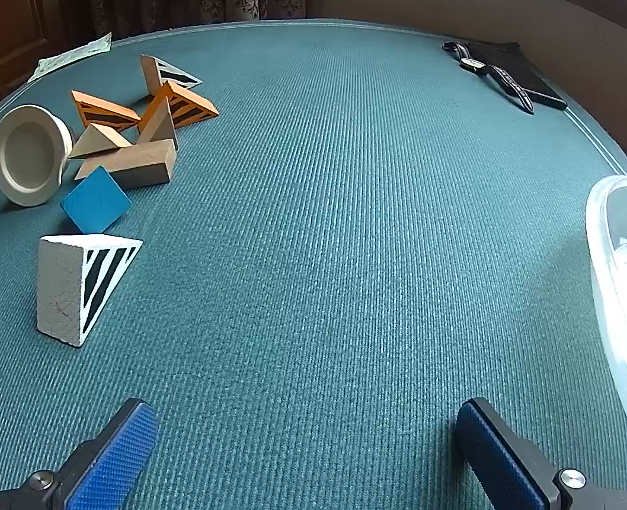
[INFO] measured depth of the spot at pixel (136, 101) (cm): 27.7
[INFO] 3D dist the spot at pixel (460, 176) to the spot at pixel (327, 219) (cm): 8.9
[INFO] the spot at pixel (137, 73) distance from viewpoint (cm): 33.6
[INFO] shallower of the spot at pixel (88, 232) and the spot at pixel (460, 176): spot at pixel (88, 232)
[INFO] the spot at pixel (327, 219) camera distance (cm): 17.1
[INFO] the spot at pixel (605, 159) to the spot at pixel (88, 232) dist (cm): 39.2
